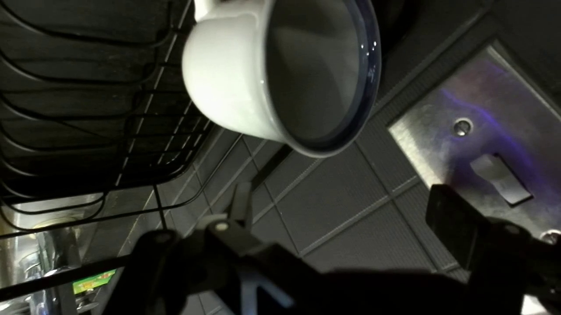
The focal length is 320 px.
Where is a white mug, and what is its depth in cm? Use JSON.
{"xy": [232, 76], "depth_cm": 14.8}
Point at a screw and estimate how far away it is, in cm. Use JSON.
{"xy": [462, 127], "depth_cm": 15.9}
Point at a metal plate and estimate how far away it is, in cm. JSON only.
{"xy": [495, 100], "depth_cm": 14.8}
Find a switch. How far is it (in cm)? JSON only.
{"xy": [501, 180], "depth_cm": 14.6}
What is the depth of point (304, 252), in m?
0.256
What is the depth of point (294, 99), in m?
0.177
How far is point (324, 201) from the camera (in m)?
0.235
